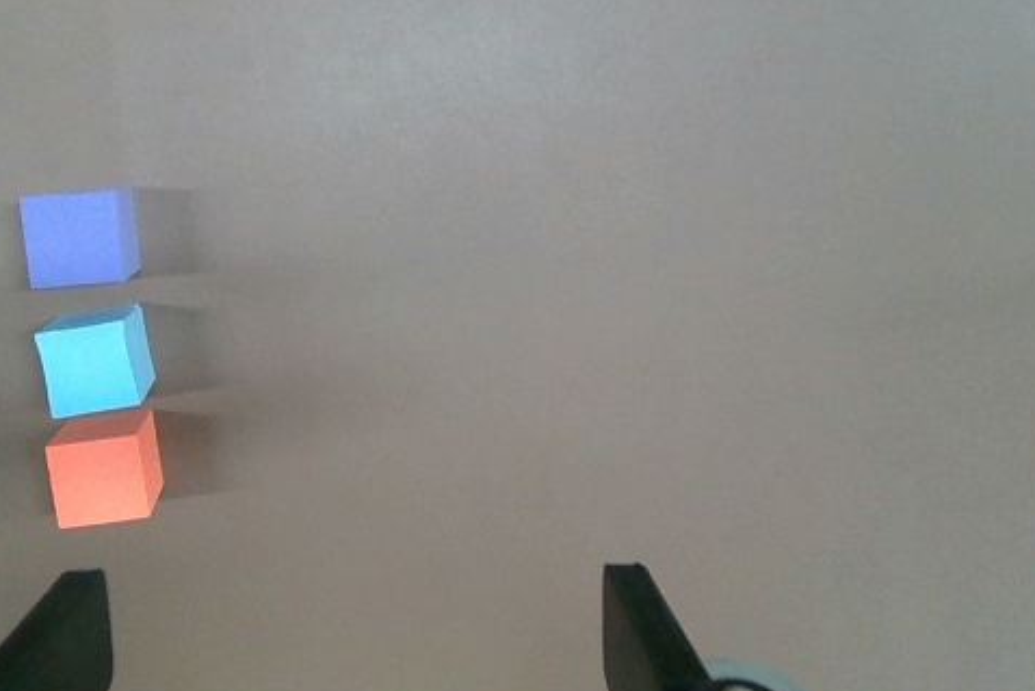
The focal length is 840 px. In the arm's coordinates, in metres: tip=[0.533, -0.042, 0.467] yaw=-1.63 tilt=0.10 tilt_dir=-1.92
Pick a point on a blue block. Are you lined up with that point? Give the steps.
Blue block: pixel (96, 354)
Spot straight below the gripper: (328, 266)
Error right in the image ≈ -0.155 m
Error up in the image ≈ -0.044 m
Image right, in the arm's axes = (cos(yaw), sin(yaw)) = (cos(-1.63), sin(-1.63)) = (-0.059, -0.998)
Image up, in the arm's axes = (-sin(yaw), cos(yaw)) = (0.998, -0.059)
Move = error right × image right + error up × image up = -0.155 × (-0.059, -0.998) + (-0.044) × (0.998, -0.059) = (-0.035, 0.157) m
Target = tip + move = (0.533, -0.042) + (-0.035, 0.157) = (0.498, 0.115) m
Distance to move = √((-0.035)² + 0.157²) = 0.161 m
Lined up (within 0.02 m)? 0.161 ≥ 0.02, so no
